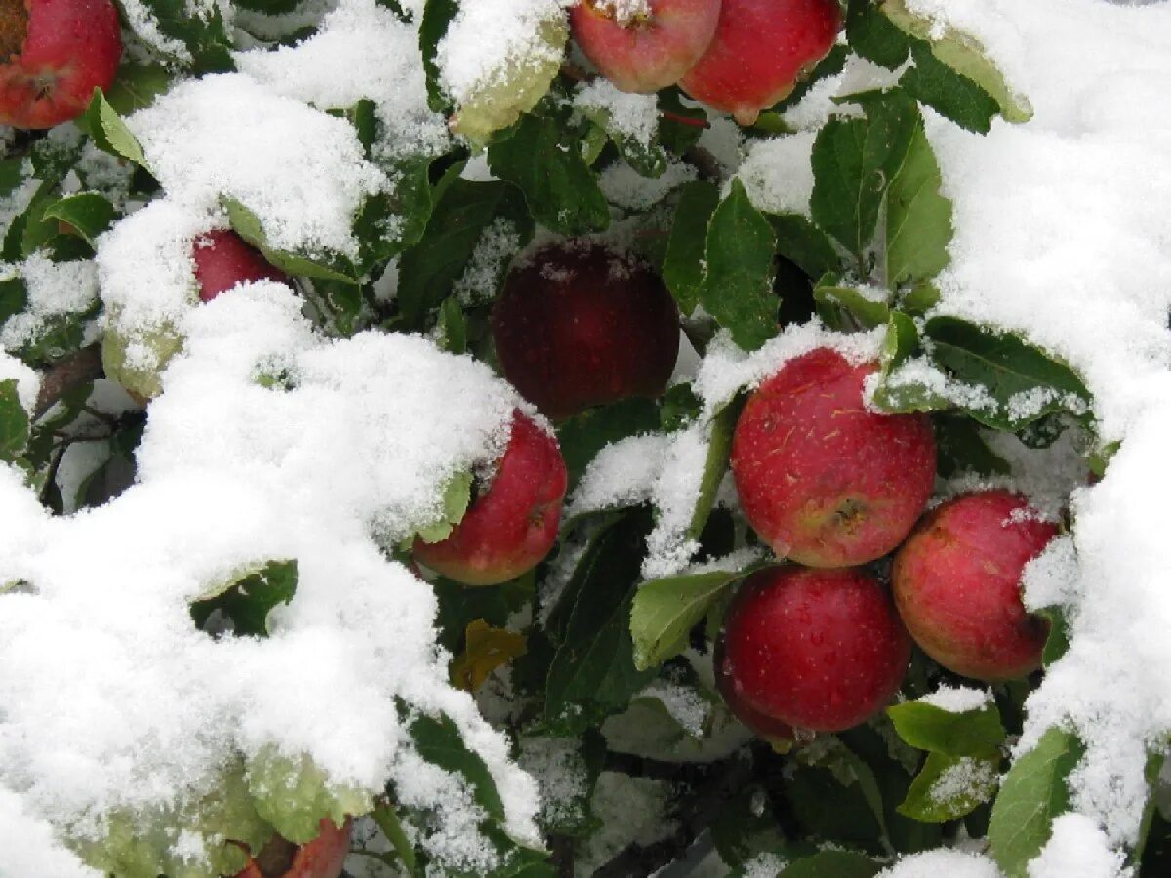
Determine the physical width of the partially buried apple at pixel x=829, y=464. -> Around 0.071 m
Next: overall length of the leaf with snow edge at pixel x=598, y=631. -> Around 0.084 m
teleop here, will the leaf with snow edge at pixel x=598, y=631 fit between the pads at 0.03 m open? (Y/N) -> N
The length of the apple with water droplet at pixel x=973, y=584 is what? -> Around 0.063 m
